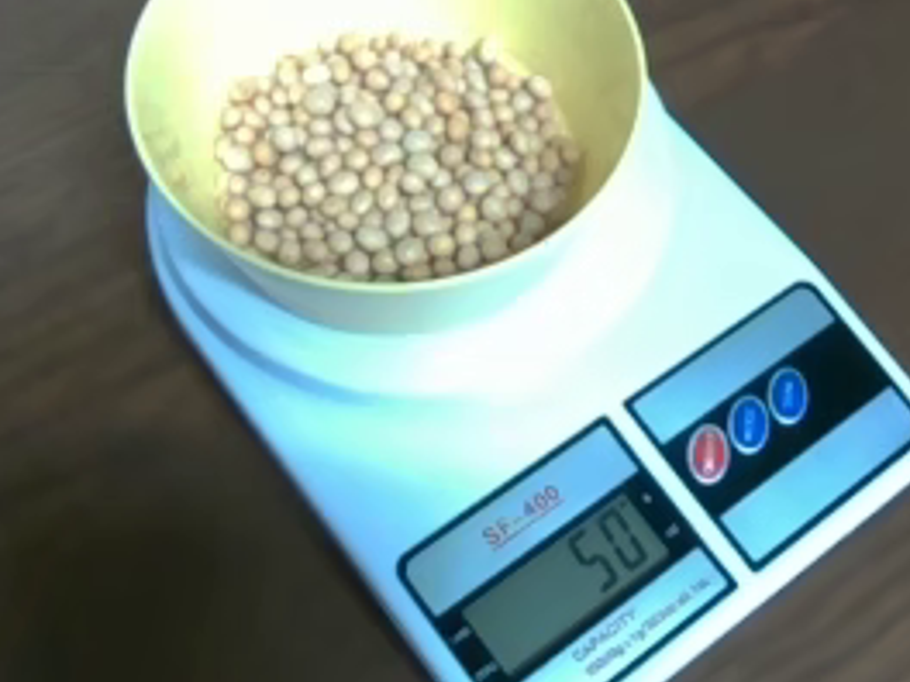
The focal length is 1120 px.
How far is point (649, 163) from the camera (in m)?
0.31
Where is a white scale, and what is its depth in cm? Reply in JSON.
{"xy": [546, 439], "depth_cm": 28.7}
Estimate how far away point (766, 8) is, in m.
0.39
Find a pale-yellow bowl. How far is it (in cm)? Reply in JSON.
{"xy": [380, 105], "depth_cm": 29.4}
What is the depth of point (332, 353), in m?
0.28
